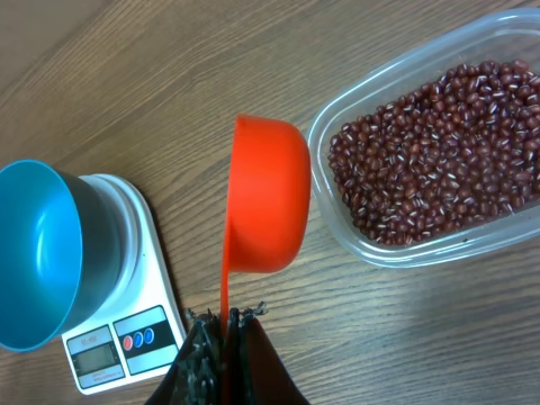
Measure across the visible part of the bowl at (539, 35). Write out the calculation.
Physical size: about 12.1 cm
Edges: (431, 42), (501, 246)
Apparent size = sqrt((501 - 431)^2 + (246 - 42)^2) = 216 px
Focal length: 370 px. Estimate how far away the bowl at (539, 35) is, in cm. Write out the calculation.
Distance from the camera = focal length * physical size / apparent size = 370 * 12.1 / 216 = 20.7 cm
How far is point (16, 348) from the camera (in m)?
0.305
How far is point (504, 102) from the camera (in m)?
0.220
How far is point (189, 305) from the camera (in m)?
0.353
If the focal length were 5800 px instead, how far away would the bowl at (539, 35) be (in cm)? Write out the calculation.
Distance from the camera = focal length * physical size / apparent size = 5800 * 12.1 / 216 = 324.9 cm
